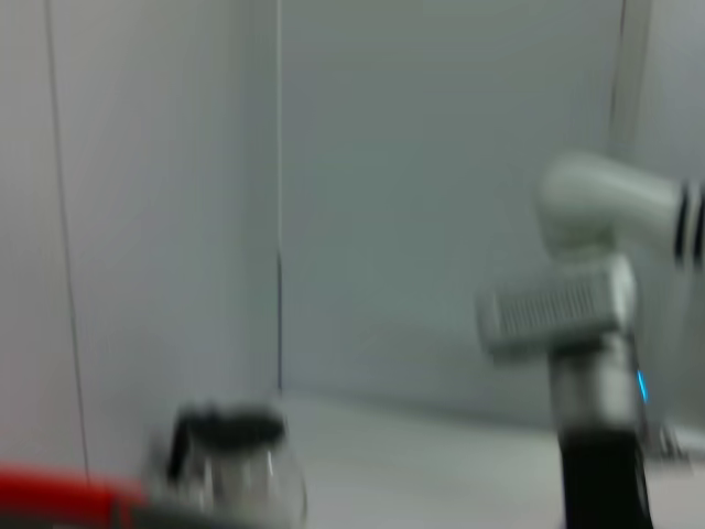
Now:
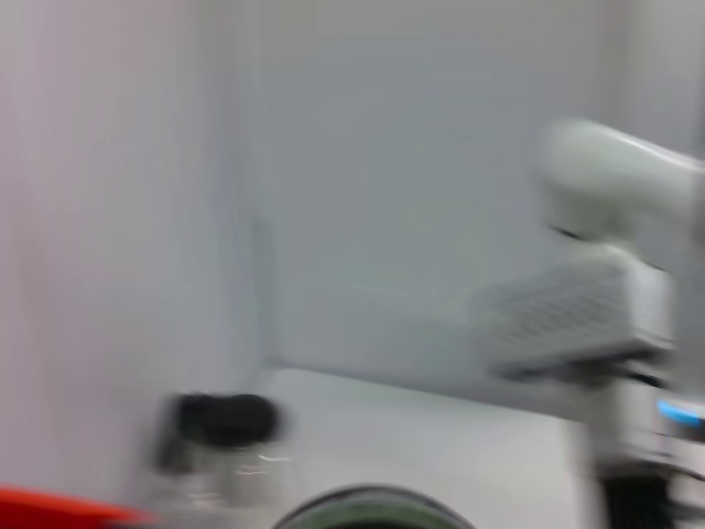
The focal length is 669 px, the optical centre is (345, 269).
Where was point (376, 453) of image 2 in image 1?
[374, 467]
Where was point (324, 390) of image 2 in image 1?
[326, 410]
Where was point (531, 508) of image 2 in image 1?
out of view
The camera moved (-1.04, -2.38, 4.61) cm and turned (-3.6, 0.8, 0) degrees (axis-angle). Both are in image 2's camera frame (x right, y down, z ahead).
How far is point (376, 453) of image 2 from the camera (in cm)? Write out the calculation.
In image 1: (374, 467)
Lens distortion: small
Corrected for the turn = (374, 467) rotated by (3.6, -0.8, 0) degrees = (364, 422)
Shift in y = 422 - 453 = -31 px
Pixels from centre = 422 - 269 = 153 px
Depth = (focal length * move down - pixels from centre * move ahead) / shift = (669 * (-2.38) - 153 * 4.61) / (-31) = (-1592.22 - 705.33) / (-31) = -2297.55 / (-31) = 74.1 cm
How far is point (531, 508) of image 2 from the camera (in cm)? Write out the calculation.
In image 1: out of view, so can't triangulate
Depth by eye: about 65.9 cm
